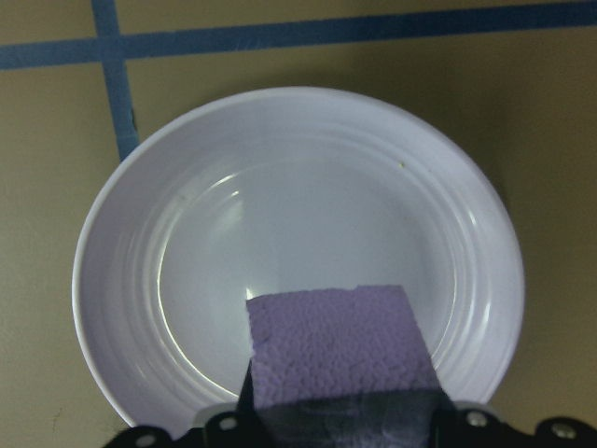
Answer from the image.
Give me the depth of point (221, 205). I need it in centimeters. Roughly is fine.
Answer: 20 centimeters
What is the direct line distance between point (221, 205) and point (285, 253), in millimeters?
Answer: 38 millimeters
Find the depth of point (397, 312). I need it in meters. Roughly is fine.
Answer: 0.15 meters
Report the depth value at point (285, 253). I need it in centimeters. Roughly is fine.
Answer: 21 centimeters
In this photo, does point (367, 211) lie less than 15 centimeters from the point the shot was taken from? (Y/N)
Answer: N
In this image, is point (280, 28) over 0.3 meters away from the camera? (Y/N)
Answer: N
